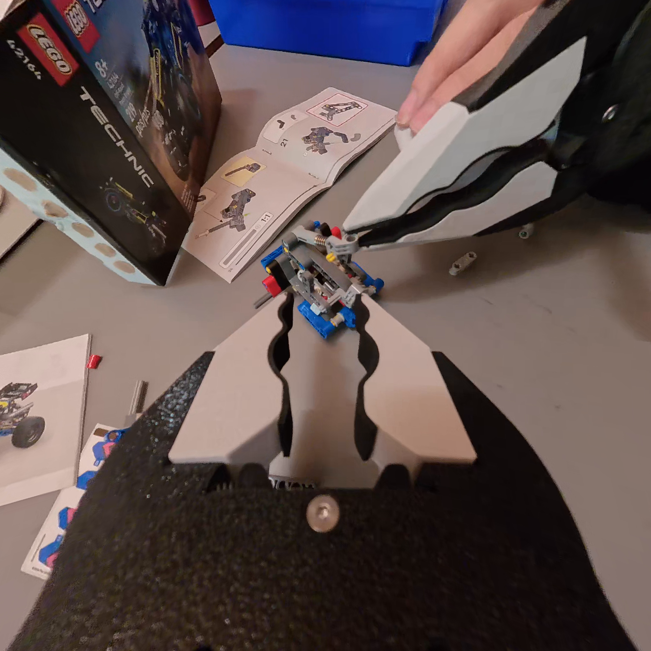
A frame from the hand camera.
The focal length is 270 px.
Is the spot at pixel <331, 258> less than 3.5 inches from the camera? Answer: nope
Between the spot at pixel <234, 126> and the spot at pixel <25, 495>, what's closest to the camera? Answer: the spot at pixel <25, 495>
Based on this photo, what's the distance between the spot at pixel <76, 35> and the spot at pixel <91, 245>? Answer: 4.2 inches
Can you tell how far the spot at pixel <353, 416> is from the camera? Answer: 7.0 inches
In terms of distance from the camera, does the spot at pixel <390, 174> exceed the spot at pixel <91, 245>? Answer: nope
